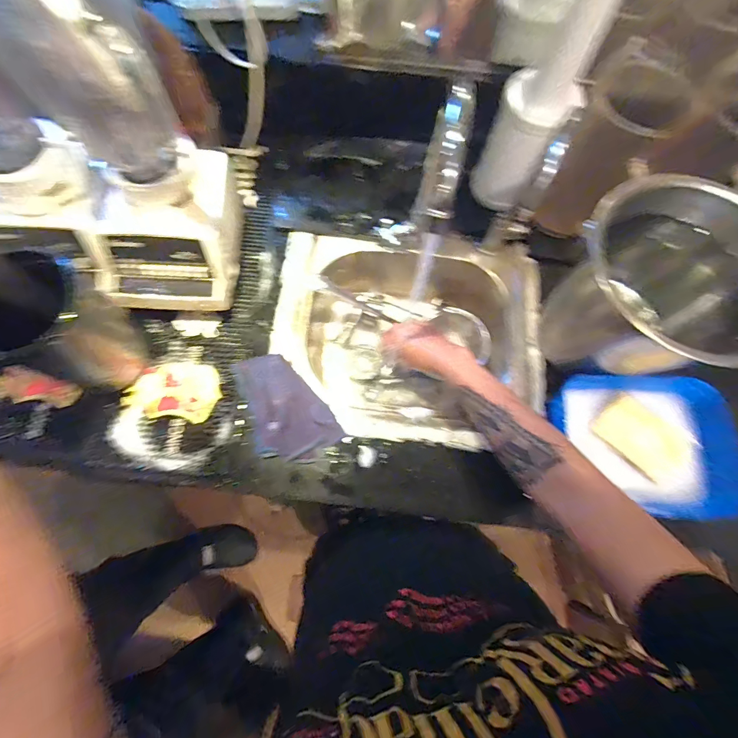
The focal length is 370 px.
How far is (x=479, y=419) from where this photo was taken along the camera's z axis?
1.569 ft

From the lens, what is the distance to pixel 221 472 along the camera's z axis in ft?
1.646

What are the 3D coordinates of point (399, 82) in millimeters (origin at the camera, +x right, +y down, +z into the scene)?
(53, -519, 667)

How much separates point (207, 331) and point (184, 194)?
7.39 inches

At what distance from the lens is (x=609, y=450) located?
506mm

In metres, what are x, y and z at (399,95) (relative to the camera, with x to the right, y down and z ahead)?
(0.054, -0.502, 0.678)

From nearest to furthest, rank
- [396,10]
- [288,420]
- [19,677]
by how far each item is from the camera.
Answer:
[19,677] < [288,420] < [396,10]

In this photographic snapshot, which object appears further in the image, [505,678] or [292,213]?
[292,213]

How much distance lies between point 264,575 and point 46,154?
1310 millimetres

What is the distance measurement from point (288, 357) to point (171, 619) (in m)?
1.159

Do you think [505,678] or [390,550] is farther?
[390,550]

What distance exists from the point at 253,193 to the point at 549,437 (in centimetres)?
58.8

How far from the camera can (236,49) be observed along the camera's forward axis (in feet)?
1.775

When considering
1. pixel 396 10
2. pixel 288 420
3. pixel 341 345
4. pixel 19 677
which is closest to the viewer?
pixel 19 677

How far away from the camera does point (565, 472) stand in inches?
15.40

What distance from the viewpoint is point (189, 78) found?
1.685 ft

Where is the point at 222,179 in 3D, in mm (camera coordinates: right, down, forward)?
(-204, -261, 502)

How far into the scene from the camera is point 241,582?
4.134 ft

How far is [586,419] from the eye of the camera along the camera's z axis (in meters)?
0.516

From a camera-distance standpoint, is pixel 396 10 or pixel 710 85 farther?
pixel 396 10

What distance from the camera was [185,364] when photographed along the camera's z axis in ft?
1.759

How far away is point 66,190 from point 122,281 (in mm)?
128

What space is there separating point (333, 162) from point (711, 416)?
0.680 m
